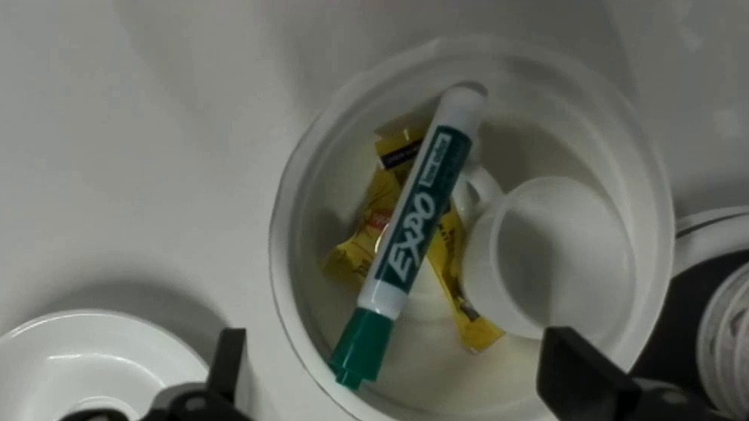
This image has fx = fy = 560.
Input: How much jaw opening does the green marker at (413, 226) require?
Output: 16 millimetres
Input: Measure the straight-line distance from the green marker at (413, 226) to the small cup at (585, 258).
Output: 68 millimetres
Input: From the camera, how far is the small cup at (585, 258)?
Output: 203 millimetres
